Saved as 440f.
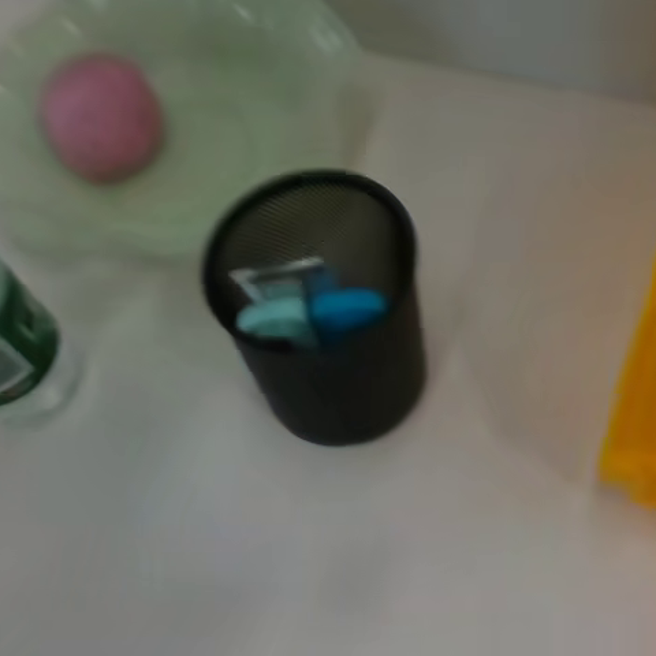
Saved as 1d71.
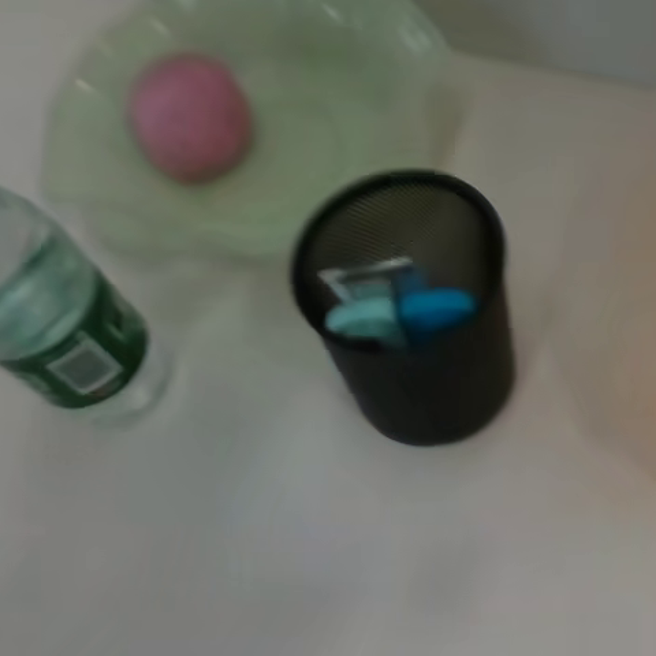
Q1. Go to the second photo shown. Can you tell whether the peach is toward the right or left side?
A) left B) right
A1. A

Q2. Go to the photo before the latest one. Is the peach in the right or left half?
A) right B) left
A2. B

